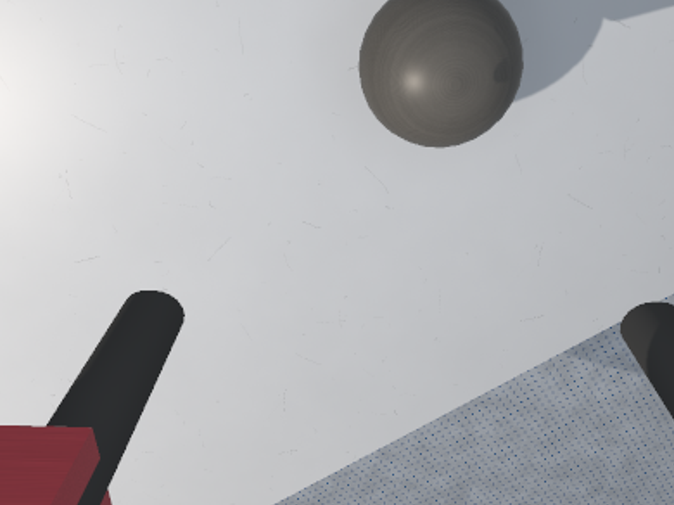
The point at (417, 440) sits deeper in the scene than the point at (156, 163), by 53.0 in.
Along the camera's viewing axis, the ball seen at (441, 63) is 8.1 in out.
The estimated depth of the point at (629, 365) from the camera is 60.1 in.
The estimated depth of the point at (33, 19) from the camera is 10.1 in.
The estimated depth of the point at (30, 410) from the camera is 14.4 in.
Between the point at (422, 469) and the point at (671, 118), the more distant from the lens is the point at (422, 469).
